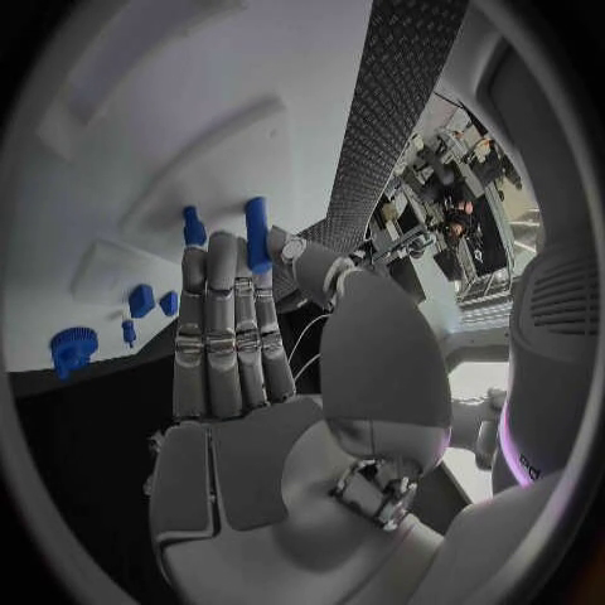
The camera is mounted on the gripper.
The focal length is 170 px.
Has the spot at column 354, row 126 got more than 2 inches of space between it and the camera? Format: JSON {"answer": true}
How much further from the lens than the spot at column 248, row 197 is the spot at column 427, row 202 in inches? Format: JSON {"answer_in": 71.6}
Give me the depth of the spot at column 182, row 206. Answer in inches. Format: JSON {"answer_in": 3.3}
Please estimate how far the spot at column 439, row 289 lies from the spot at column 354, row 126. Answer in inches. Format: JSON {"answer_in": 143.9}
dist the spot at column 182, row 206 to the spot at column 248, row 197 in inches? Format: JSON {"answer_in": 1.9}
